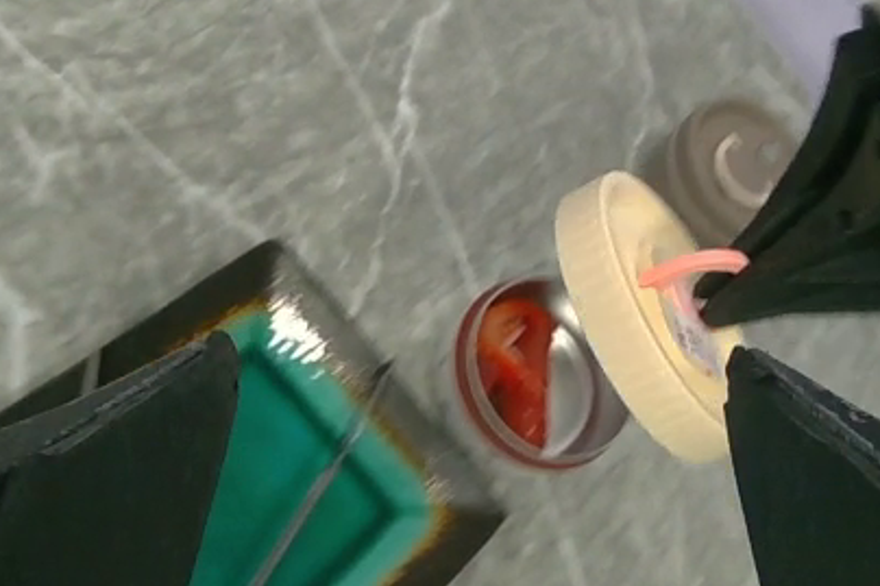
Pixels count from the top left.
How distant is the square teal tray at x=408, y=510 from the gripper fingertips?

0.34 metres

